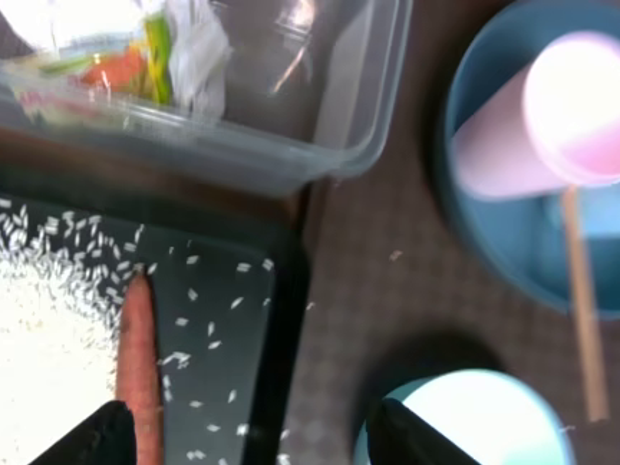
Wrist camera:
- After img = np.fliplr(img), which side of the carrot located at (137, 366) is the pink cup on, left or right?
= left
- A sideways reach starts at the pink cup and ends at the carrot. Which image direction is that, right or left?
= left
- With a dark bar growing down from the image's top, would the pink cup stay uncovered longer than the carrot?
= no
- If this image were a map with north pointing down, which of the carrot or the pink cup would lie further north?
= the carrot
